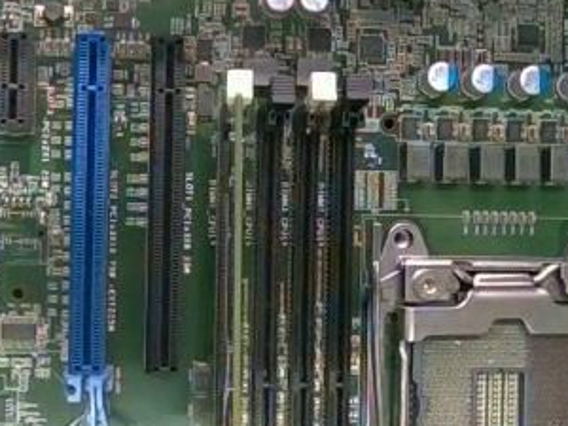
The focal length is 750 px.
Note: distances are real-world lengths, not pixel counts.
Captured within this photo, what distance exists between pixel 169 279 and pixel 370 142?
0.069m

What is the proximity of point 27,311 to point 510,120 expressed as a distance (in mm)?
148

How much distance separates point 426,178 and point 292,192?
39 mm

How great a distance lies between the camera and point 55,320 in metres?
0.201

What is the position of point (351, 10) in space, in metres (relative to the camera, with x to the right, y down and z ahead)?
(0.019, -0.058, 0.217)

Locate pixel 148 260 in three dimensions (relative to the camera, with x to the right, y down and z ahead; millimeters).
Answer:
(-38, 13, 204)

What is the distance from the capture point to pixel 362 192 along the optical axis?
217 mm

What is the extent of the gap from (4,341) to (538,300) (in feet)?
0.492

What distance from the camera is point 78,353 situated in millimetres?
194

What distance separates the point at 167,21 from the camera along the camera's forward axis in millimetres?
208

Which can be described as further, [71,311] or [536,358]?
[536,358]

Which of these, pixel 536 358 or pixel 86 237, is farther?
pixel 536 358

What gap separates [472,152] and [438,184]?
0.52 inches

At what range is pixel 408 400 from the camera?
215 mm

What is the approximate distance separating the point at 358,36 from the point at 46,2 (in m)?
0.089

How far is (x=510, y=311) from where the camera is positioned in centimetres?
21.6

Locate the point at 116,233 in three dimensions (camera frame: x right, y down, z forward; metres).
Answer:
(-0.047, 0.006, 0.205)

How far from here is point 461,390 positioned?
0.717 ft

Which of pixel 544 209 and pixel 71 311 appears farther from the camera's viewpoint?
pixel 544 209

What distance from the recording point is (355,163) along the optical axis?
21.2 cm

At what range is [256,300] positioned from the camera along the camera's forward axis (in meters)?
0.210
